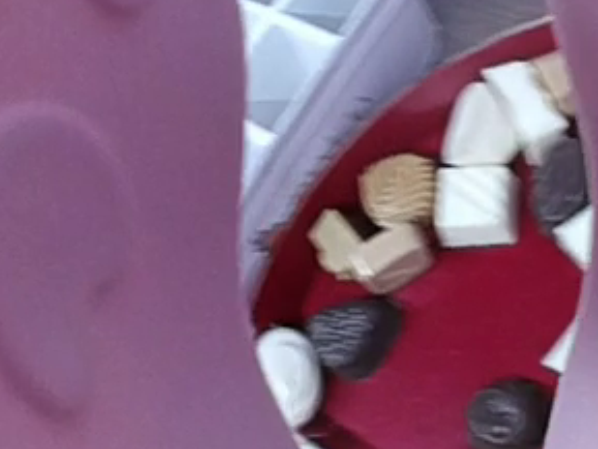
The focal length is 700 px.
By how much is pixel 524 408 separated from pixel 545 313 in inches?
1.46

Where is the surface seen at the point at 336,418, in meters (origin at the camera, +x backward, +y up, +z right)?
(-0.254, -0.072, 0.012)

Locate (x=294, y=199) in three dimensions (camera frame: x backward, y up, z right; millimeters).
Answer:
(-266, 9, -1)

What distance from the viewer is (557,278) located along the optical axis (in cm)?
23.3

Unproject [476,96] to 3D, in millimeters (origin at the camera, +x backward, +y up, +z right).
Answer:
(-254, 48, 66)

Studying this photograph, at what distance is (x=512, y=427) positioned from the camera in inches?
8.22

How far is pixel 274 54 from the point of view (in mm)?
282

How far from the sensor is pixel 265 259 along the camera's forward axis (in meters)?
0.267

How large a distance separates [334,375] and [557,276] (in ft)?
0.296

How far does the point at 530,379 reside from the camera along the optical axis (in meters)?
0.225

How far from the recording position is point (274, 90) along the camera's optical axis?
291 mm

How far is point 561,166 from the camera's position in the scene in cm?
23.2

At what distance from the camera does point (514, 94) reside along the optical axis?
243 mm

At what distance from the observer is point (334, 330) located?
0.250m
